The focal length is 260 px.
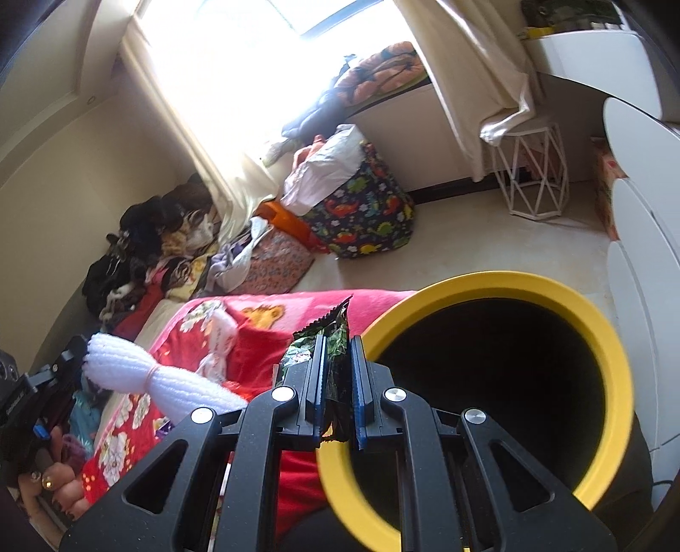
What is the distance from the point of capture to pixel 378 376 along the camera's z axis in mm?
91

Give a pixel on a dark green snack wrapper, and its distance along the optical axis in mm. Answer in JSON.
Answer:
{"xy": [334, 340], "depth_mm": 116}

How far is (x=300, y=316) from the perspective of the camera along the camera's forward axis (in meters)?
0.408

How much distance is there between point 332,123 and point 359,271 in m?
0.811

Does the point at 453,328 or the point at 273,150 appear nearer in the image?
the point at 453,328

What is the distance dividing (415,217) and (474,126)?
24.74 inches

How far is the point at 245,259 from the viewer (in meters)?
1.383

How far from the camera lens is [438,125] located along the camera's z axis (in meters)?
1.049

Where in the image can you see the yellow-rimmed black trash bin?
[587,306]

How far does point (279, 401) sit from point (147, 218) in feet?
6.421

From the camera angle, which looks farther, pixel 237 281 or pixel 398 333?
pixel 237 281

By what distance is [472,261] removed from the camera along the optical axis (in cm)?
95.8

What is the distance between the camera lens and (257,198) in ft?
5.526

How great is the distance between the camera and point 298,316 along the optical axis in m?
0.411

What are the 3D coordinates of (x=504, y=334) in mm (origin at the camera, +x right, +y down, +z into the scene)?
(182, 60, 239)

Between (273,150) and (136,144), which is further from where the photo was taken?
(136,144)

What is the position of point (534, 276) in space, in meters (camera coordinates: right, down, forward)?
(0.189, -0.003, 0.201)

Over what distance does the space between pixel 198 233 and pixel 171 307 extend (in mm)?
699

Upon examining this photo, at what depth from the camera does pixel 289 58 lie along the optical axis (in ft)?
4.238
